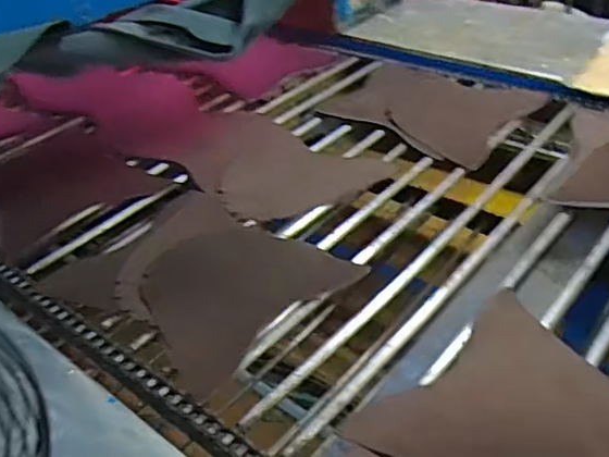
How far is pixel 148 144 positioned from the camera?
104.0 cm

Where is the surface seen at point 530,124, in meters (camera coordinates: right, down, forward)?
(0.362, -0.166, 0.990)

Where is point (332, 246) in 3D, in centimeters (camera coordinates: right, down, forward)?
(3.6, 2.3, 80.6)

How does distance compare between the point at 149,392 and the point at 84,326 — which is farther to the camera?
the point at 84,326

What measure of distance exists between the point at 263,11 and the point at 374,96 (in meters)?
0.246

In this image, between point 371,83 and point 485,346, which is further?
point 371,83

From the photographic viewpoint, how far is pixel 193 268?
0.783 metres

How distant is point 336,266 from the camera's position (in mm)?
773

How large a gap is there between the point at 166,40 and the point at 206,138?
17.0 cm

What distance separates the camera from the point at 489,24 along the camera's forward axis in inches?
51.42

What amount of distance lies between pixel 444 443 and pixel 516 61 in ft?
2.888

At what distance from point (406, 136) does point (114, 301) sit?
1.704 ft

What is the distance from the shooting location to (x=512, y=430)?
55.8cm

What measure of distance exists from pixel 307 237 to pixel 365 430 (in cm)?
31.2

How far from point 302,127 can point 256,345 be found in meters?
0.491

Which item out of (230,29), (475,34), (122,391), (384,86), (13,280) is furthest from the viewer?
(475,34)

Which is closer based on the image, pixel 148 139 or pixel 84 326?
pixel 84 326

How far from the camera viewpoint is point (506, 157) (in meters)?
0.927

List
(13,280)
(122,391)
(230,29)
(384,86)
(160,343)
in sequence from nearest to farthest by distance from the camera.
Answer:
(122,391) < (160,343) < (13,280) < (230,29) < (384,86)

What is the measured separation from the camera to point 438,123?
1.022 metres

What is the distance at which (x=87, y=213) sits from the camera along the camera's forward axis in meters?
0.949

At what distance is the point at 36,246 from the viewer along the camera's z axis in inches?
34.56

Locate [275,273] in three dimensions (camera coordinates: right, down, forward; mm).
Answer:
(-36, 56, 771)
